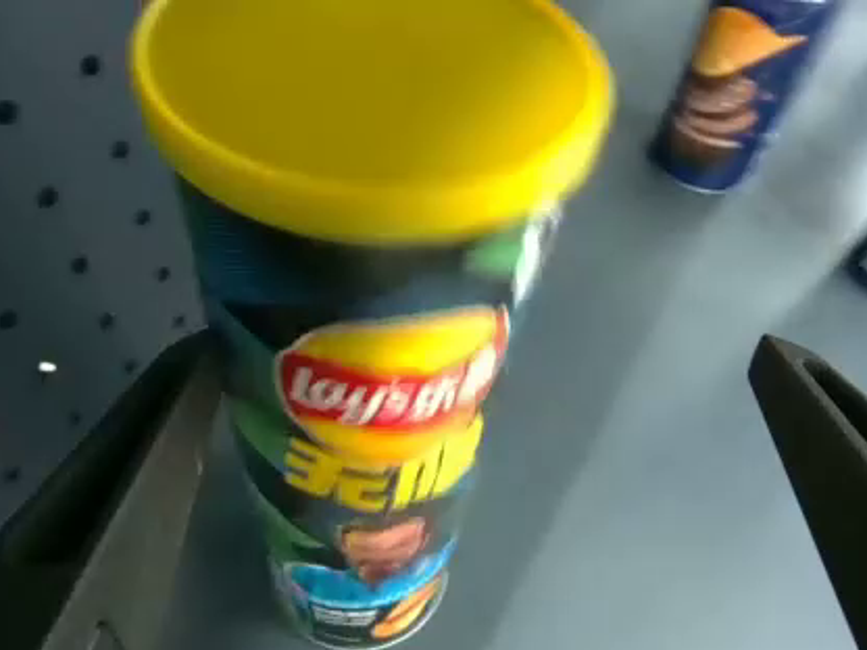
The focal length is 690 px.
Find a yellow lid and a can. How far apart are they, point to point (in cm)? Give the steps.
Yellow lid: at (380, 121), depth ~ 9.7 cm
Can: at (755, 48), depth ~ 34.5 cm
Gap across the image ~ 21.1 cm
Depth gap = 34.5 - 9.7 = 24.8 cm
Total distance = sqrt(gap across the image**2 + depth gap**2) = sqrt(21.1**2 + 24.8**2) = 32.6 cm
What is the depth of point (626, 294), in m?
0.38
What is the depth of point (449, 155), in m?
0.10
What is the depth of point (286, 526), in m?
0.17
